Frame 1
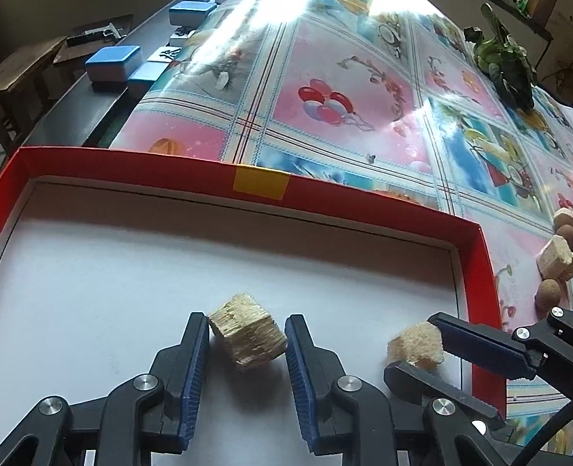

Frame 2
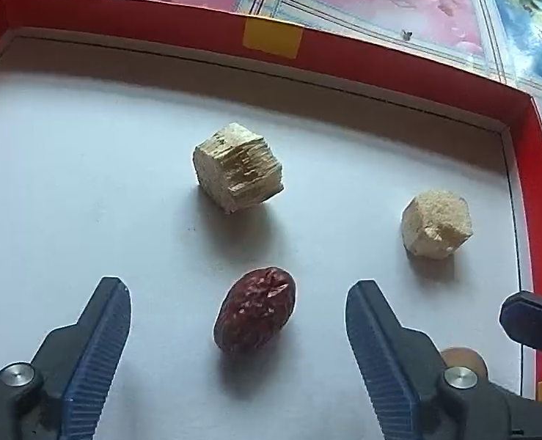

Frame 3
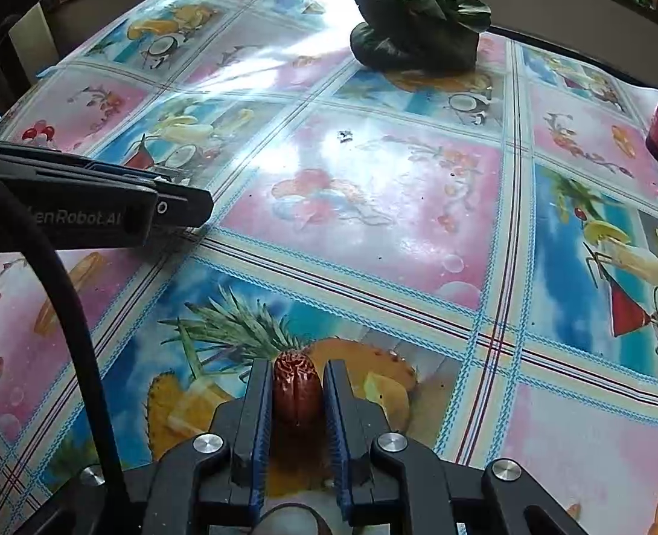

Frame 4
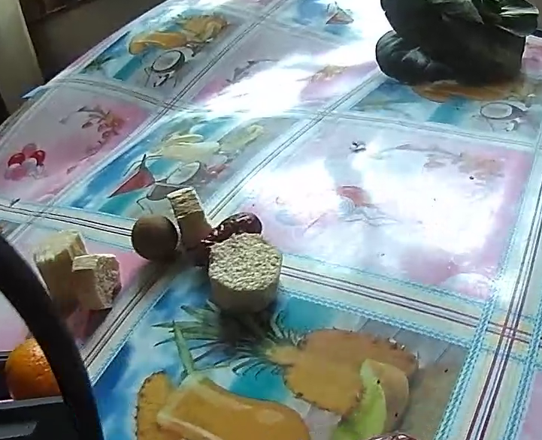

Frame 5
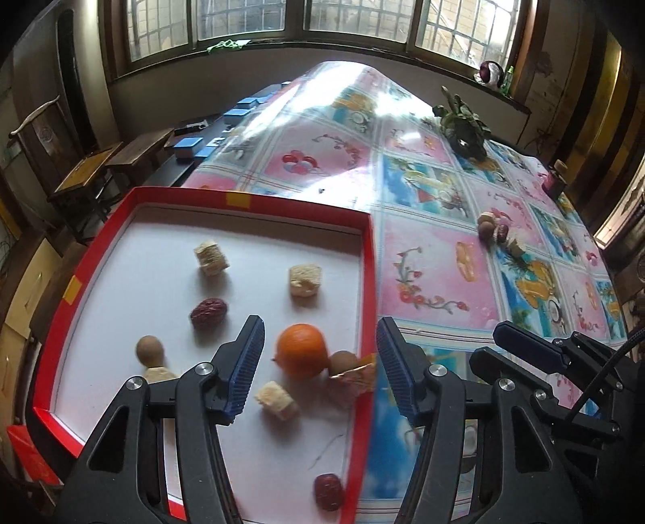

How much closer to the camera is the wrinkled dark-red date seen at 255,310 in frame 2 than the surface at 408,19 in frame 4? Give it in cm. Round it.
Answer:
22 centimetres
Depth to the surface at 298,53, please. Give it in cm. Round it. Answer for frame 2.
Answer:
19 centimetres
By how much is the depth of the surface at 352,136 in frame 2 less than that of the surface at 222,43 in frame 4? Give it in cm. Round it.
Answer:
25 centimetres
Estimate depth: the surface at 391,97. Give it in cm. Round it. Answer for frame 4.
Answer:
33 centimetres
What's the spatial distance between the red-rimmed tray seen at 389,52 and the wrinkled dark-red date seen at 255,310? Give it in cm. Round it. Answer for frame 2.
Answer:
12 centimetres
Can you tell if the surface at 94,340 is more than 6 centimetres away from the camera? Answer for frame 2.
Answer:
Yes
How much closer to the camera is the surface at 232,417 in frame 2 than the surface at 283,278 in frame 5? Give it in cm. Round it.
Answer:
7 centimetres
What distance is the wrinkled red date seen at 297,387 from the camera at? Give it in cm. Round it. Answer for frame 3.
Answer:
11 centimetres
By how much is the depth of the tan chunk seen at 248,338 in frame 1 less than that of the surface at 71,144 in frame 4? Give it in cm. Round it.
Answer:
28 centimetres
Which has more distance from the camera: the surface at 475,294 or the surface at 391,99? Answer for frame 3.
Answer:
The surface at 391,99
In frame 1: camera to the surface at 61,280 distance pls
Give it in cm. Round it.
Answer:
12 centimetres
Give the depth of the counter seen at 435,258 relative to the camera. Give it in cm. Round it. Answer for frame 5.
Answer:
24 centimetres
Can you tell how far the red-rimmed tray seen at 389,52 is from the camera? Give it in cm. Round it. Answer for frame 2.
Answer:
18 centimetres
